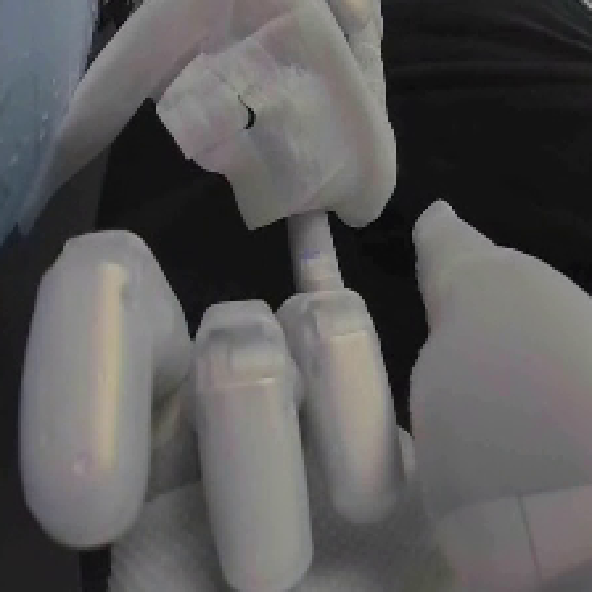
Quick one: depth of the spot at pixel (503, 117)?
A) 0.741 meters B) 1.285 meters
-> A
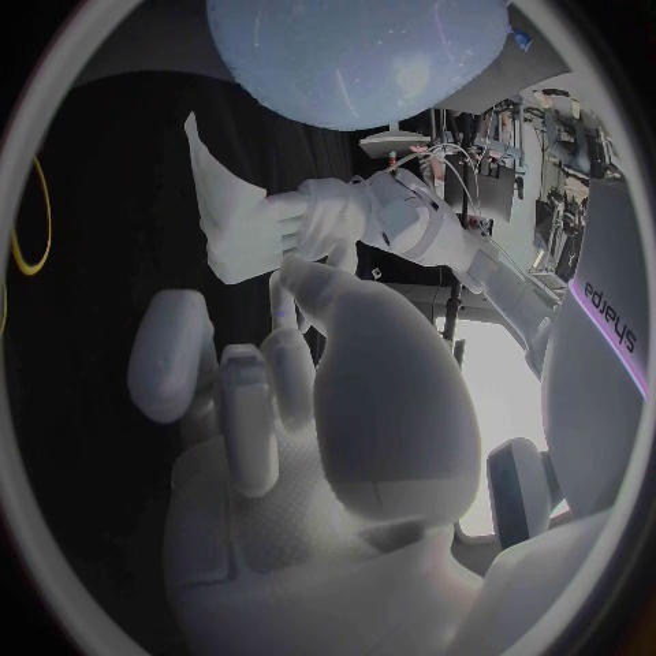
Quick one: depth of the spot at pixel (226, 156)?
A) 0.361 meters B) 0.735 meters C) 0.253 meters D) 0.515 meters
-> D
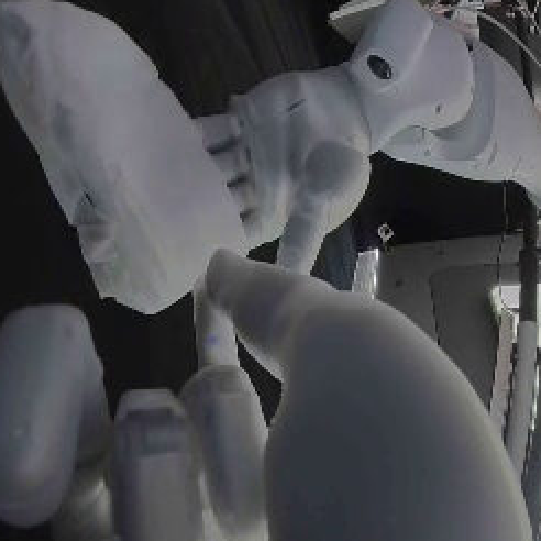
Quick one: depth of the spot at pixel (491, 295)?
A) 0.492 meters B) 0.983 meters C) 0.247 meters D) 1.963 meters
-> D
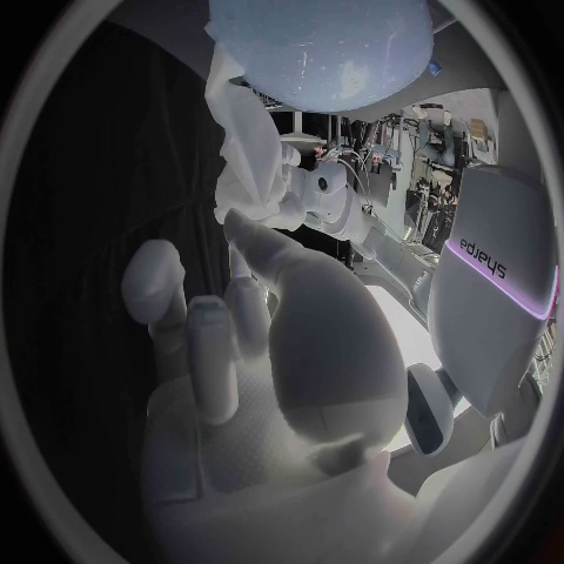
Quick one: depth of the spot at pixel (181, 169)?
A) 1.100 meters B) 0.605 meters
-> B
